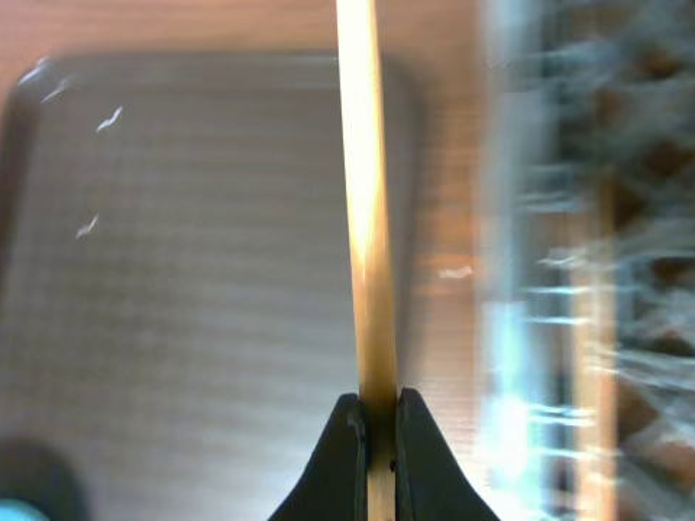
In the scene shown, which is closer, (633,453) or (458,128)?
(633,453)

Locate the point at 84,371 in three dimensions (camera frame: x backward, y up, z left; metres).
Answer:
(-0.318, -0.072, 0.170)

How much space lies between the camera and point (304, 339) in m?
0.284

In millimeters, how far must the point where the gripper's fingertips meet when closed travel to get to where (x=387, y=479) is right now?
13

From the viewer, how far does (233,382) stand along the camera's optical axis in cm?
29.2

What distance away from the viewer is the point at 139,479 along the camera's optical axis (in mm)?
299

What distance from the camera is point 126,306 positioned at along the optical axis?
316 millimetres

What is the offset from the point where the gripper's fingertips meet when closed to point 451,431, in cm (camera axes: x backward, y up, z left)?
(-16.3, -6.1, -5.1)

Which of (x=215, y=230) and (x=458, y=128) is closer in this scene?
(x=458, y=128)

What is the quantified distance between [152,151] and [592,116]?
0.276 meters

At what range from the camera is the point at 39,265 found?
0.335m

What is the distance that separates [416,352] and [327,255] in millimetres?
78

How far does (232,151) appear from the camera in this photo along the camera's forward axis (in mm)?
310

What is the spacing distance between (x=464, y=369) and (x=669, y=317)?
4.29 inches

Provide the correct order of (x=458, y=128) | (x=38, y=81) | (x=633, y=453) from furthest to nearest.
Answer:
(x=38, y=81), (x=458, y=128), (x=633, y=453)

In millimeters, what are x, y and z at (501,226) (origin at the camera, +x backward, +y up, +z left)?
(-262, 19, -88)

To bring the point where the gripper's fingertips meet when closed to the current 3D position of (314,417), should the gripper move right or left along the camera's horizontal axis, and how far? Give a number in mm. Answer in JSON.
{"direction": "left", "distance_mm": 26}

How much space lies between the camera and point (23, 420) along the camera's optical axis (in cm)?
32.5

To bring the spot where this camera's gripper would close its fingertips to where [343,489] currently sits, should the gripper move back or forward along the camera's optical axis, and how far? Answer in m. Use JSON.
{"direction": "back", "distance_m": 0.037}

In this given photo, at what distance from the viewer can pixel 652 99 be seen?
0.788 ft

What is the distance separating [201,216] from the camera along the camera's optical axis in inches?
12.19

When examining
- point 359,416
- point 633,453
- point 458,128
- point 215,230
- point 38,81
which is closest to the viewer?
point 359,416

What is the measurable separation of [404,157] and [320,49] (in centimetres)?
9.1

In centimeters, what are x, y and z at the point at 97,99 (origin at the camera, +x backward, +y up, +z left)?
(-34.0, 11.3, 17.3)

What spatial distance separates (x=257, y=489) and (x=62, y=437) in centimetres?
13.6

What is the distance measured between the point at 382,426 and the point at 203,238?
0.811ft

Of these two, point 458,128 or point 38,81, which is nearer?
point 458,128
